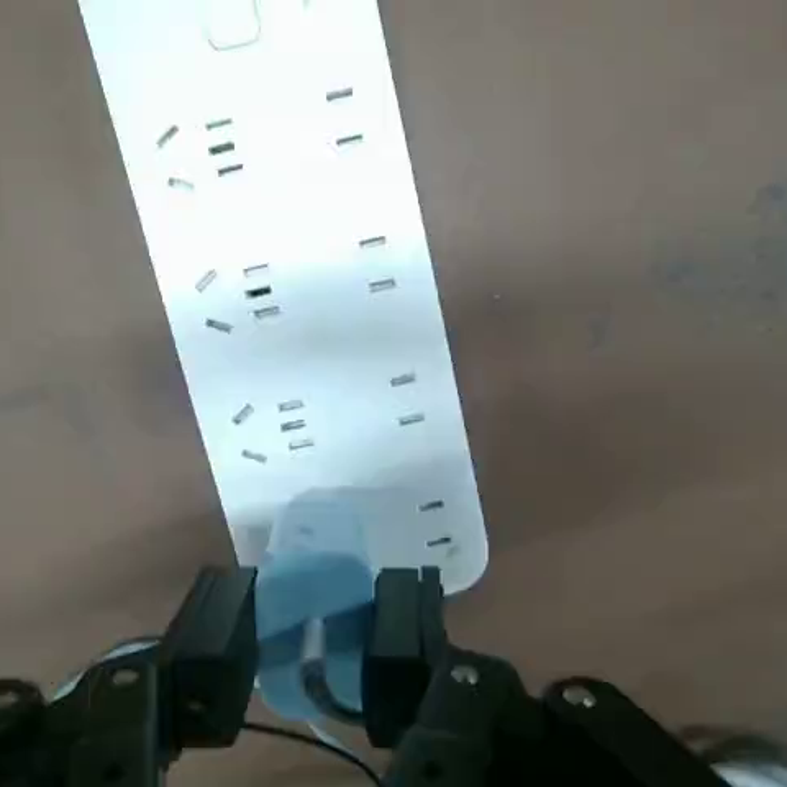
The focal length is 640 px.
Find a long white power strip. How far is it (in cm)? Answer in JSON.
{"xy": [256, 113], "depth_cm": 17.9}
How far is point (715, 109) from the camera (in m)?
0.200
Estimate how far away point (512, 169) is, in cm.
20.3
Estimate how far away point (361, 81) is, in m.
0.179
